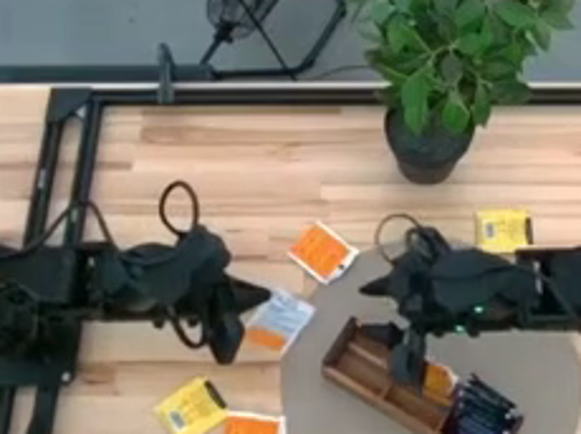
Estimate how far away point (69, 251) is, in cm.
84.5
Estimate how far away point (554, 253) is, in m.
0.81
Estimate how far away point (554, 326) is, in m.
0.78
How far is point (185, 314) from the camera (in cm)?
91.4
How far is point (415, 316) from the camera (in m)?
0.81
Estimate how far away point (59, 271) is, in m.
0.83
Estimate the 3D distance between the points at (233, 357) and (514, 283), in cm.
33.2
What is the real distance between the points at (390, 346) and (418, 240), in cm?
12.9
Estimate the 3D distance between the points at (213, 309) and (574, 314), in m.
0.41
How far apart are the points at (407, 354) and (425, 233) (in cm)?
14.5
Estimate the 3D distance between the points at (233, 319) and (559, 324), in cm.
35.2
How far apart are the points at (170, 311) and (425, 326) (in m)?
0.29
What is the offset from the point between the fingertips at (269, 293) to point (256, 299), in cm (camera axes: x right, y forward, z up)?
-1.2, -2.2, -0.4
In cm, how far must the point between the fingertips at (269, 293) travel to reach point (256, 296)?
2.8
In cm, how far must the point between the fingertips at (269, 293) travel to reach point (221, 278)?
7.0
